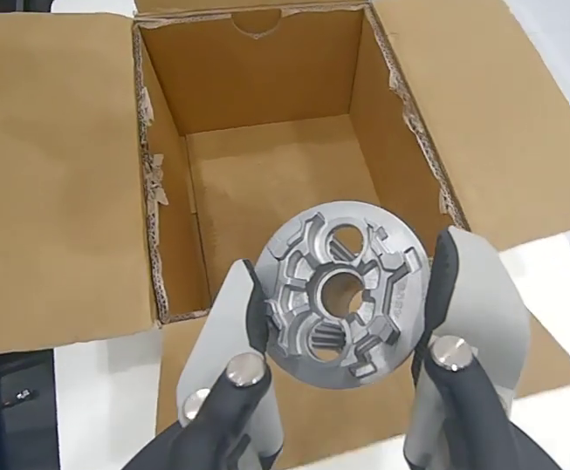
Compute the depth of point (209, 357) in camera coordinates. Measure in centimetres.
10.2cm

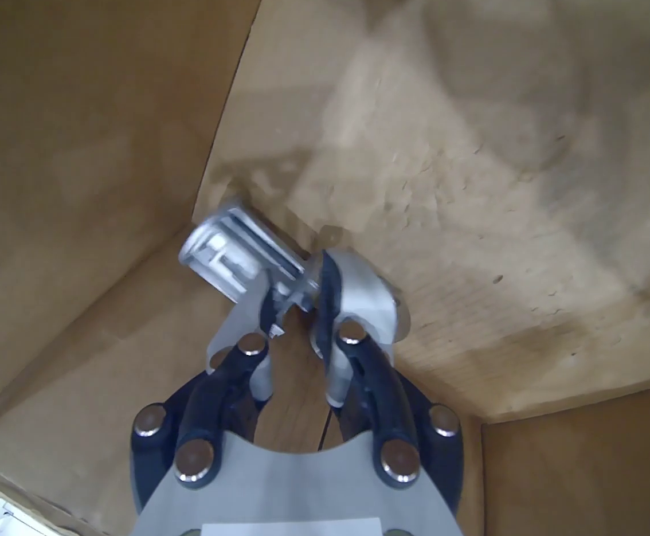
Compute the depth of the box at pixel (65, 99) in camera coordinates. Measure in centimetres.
5.6cm

